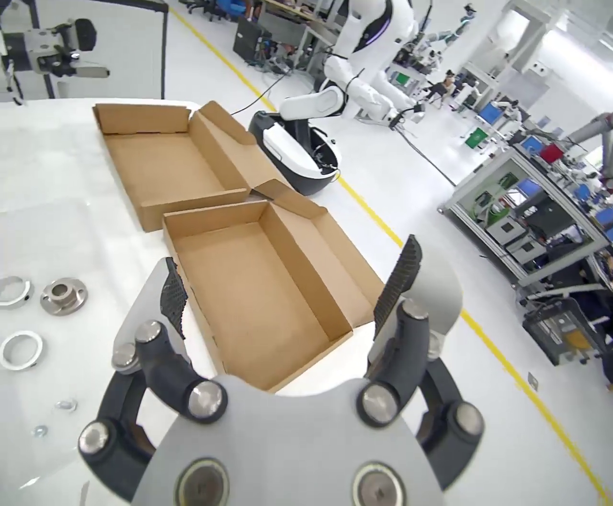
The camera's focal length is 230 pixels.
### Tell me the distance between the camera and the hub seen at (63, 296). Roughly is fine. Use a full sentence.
The distance between the lens and the hub seen at (63, 296) is 30 centimeters.

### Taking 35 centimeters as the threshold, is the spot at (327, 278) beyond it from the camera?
Yep.

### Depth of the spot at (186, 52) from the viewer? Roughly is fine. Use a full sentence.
The z-distance from the camera to the spot at (186, 52) is 273 centimeters.

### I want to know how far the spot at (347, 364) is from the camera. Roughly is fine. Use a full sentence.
The spot at (347, 364) has a depth from the camera of 43 centimeters.

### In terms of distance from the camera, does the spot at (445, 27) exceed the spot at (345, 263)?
Yep.

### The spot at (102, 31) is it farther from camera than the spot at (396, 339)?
Yep.

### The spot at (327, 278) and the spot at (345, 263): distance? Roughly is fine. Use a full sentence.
distance from the spot at (327, 278) to the spot at (345, 263) is roughly 12 centimeters

